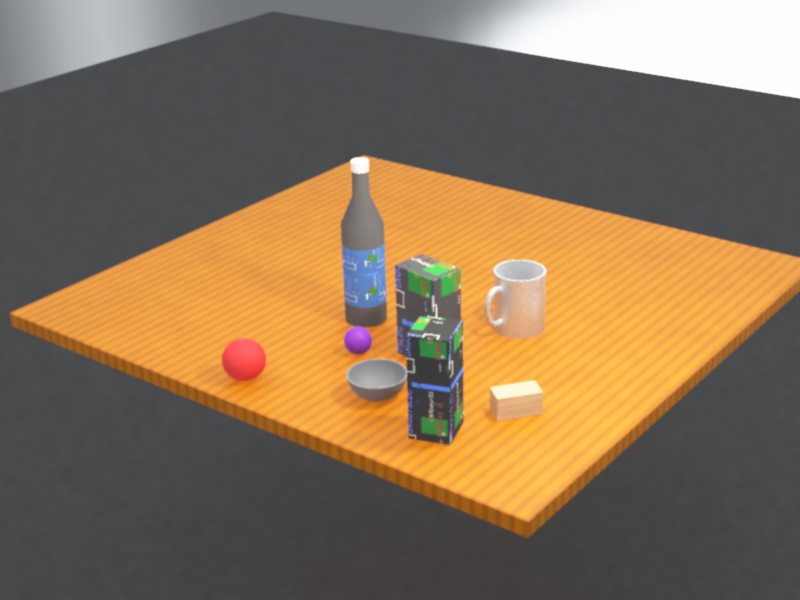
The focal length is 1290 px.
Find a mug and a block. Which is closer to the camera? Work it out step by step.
Mug: pixel (517, 299), depth ≈ 221.7 cm
Block: pixel (516, 400), depth ≈ 199.5 cm
Depths: 199.5 < 221.7
Closer: block
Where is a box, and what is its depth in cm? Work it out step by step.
Position in the image: (435, 379)
Opposite edges: (434, 317), (435, 442)
Apparent span = √((435 - 434)² + (442 - 317)²) = 125 px
Real span ≈ 19.0 cm
Distance from the camera = focal length × real span / apparent span = 1290 × 19.0 / 125 = 196.1 cm
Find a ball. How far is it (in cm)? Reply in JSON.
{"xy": [357, 340], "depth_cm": 218.5}
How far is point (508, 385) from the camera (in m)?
2.021
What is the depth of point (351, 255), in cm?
225.0
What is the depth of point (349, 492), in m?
3.309
